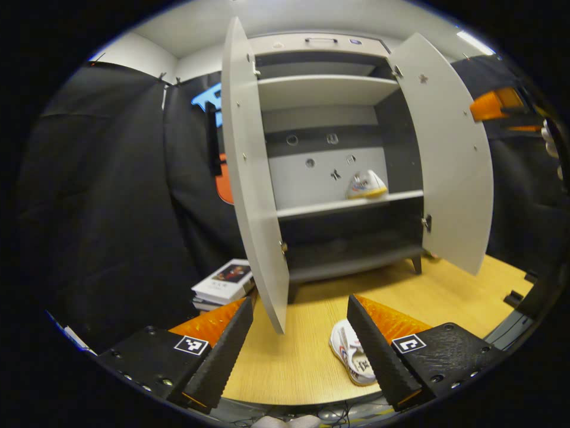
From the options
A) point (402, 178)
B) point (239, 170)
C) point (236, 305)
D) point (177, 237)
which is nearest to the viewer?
point (236, 305)

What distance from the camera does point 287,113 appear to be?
0.62 metres

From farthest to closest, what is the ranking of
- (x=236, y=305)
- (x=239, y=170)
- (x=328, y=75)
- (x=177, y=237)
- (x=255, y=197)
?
(x=177, y=237) → (x=328, y=75) → (x=255, y=197) → (x=239, y=170) → (x=236, y=305)

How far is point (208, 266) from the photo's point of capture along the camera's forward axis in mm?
914

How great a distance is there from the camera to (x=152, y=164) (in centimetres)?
72.7

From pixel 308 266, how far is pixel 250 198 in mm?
355

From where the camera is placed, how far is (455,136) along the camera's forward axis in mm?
266

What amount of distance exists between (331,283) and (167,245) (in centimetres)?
74.6

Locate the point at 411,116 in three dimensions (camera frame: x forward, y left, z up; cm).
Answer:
(40.4, -36.9, 34.0)

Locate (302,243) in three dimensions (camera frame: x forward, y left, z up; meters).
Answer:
(0.731, -0.067, -0.131)

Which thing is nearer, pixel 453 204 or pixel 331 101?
pixel 453 204

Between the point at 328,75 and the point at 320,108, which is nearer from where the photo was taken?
the point at 328,75

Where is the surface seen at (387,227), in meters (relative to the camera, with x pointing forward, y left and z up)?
(0.704, -0.423, -0.066)

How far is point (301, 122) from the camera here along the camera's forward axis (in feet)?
2.05

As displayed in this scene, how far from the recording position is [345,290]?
1.777ft

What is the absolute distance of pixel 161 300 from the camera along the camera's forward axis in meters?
0.64

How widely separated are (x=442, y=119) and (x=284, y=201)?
0.60 m

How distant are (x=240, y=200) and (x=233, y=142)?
3.43 inches

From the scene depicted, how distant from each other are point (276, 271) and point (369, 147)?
61.9 centimetres

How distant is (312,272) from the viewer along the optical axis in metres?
0.50

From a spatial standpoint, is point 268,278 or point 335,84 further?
point 335,84

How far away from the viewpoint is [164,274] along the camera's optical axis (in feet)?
2.33

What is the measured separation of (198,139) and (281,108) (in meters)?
0.47
